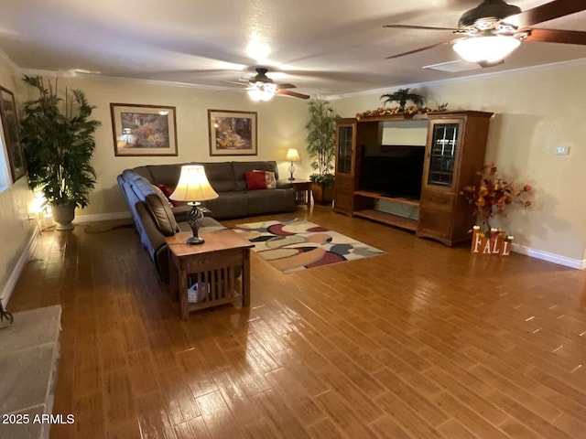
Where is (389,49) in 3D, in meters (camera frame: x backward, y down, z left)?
(-3.44, -1.68, -0.96)

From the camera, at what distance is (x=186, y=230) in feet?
12.2

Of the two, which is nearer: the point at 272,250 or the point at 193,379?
the point at 193,379

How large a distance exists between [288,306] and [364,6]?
2.35 m

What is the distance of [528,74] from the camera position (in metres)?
4.21

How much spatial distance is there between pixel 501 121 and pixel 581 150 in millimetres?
991

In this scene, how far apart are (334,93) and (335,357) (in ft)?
19.5

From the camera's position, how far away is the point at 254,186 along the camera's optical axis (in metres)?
6.45

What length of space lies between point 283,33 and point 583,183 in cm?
366

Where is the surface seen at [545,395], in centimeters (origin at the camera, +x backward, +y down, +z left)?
(-200, 102, -146)

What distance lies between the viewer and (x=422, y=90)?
18.3ft

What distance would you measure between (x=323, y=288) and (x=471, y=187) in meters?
2.61

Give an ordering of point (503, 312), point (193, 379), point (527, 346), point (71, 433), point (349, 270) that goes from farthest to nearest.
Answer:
1. point (349, 270)
2. point (503, 312)
3. point (527, 346)
4. point (193, 379)
5. point (71, 433)

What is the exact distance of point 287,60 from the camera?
4.00 metres

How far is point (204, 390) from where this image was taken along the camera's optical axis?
1996 mm

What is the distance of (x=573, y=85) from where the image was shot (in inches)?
152

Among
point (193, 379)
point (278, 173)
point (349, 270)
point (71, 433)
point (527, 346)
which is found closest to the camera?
point (71, 433)

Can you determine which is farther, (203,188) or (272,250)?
(272,250)

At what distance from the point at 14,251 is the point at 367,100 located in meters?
5.89

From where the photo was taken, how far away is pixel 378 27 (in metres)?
2.77

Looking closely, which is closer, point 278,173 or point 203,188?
point 203,188

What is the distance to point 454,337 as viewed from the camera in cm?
256

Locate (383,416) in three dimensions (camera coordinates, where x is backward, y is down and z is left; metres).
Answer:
(-1.83, 1.04, -0.47)
